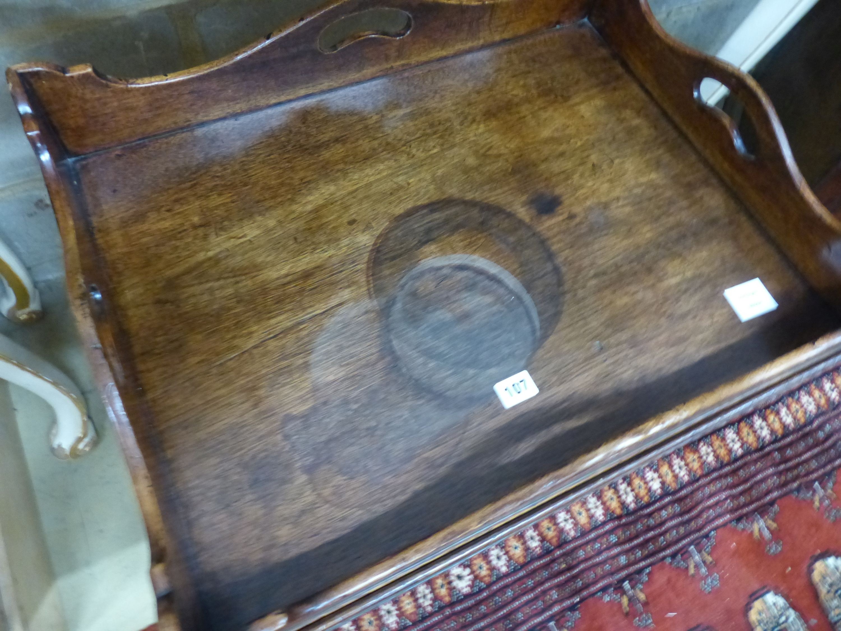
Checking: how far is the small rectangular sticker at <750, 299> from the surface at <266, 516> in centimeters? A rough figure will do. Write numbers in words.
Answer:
Forty centimetres
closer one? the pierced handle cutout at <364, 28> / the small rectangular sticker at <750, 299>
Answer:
The small rectangular sticker
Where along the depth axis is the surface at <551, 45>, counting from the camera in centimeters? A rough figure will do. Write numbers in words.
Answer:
Sixty-five centimetres
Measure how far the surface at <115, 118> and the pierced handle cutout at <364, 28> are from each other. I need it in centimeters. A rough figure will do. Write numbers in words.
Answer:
Twenty-six centimetres
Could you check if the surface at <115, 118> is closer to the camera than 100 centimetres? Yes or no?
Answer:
Yes
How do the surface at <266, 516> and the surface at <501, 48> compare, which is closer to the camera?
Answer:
The surface at <266, 516>
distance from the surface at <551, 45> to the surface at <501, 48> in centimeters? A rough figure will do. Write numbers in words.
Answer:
Five centimetres
